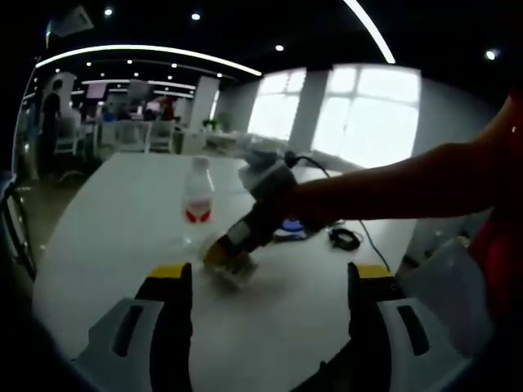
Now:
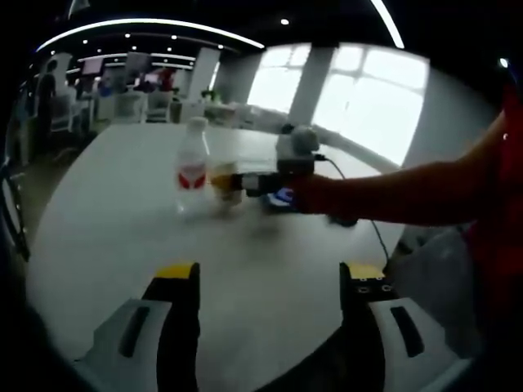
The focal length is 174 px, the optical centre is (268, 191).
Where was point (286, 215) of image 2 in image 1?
[289, 243]
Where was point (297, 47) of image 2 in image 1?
[292, 73]
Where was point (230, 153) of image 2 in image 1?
[233, 185]
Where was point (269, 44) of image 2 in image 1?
[266, 71]
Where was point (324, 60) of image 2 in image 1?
[320, 84]
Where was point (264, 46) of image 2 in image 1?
[261, 74]
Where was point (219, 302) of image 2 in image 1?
[227, 327]
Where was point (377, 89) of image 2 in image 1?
[372, 108]
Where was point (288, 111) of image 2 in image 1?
[287, 138]
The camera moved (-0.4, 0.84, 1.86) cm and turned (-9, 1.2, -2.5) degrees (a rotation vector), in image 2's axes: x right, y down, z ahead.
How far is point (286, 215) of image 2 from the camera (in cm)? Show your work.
Same point in image 1: (289, 243)
Lens distortion: small
Without the rotation = (289, 243) rotated by (9, -1.2, 2.5) degrees = (283, 215)
Disparity in x = 283 - 286 = -3 px, too small to triangulate
Estimated depth ≈ 40.7 cm
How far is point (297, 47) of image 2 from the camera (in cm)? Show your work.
Same point in image 1: (292, 73)
Lens distortion: too large to triangulate
Estimated depth ≈ 284.1 cm
